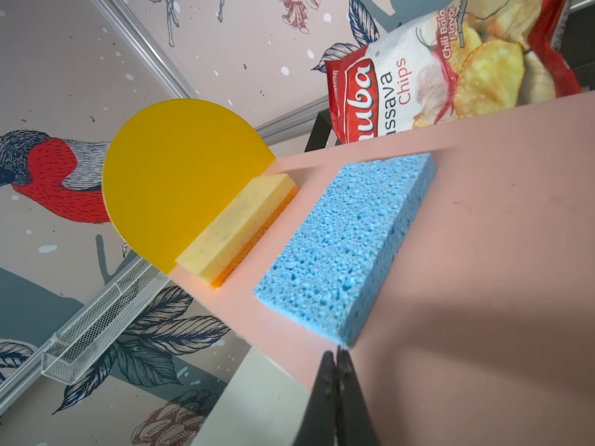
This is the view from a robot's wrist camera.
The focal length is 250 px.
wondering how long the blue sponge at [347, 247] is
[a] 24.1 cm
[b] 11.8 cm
[b] 11.8 cm
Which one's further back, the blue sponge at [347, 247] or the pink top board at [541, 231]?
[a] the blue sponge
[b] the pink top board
[a] the blue sponge
